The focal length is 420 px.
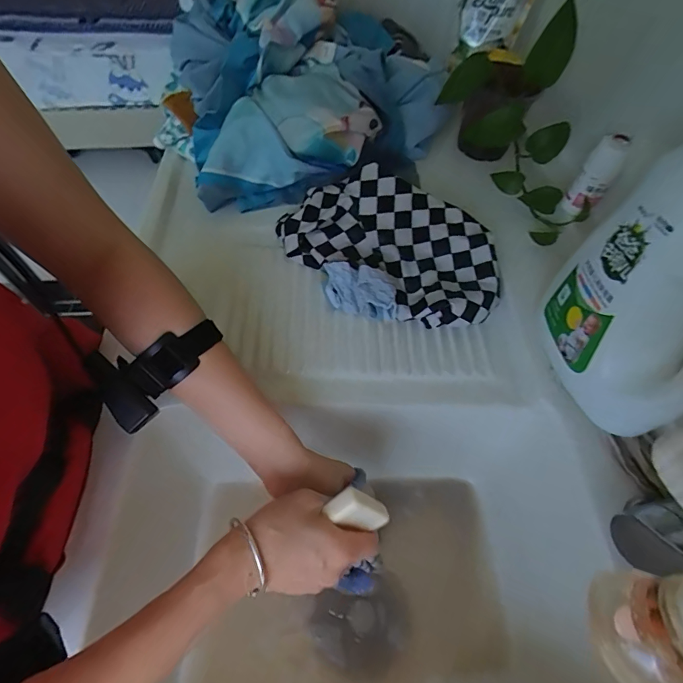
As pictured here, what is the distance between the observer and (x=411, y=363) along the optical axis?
0.470 metres

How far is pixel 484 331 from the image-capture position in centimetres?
50.7

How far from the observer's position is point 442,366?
1.560ft

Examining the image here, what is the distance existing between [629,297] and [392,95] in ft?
1.418

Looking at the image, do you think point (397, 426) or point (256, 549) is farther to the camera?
point (397, 426)

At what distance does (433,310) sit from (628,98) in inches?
16.19

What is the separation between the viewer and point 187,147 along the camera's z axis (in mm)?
631

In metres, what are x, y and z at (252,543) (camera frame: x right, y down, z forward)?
(-0.061, 0.137, 0.283)

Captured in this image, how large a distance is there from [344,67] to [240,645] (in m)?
0.756

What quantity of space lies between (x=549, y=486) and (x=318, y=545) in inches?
11.64

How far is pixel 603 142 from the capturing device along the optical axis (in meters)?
0.518

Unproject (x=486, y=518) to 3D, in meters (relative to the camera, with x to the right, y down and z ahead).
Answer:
(0.177, 0.217, 0.510)

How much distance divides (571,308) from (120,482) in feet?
1.545

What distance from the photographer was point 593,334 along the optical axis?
380mm

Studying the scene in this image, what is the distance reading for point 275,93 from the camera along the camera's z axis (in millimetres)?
546

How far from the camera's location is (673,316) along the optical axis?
1.094 feet

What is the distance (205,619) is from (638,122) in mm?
787

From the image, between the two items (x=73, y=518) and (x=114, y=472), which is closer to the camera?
(x=73, y=518)

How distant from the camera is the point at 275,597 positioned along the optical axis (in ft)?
1.549

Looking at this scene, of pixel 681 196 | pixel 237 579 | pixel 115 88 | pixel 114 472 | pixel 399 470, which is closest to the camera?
pixel 237 579

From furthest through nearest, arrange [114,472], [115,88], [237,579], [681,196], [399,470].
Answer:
[115,88], [399,470], [114,472], [681,196], [237,579]

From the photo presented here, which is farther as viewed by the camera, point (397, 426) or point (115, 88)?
point (115, 88)

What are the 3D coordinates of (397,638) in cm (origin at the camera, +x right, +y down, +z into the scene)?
(6.3, 33.4, 47.0)
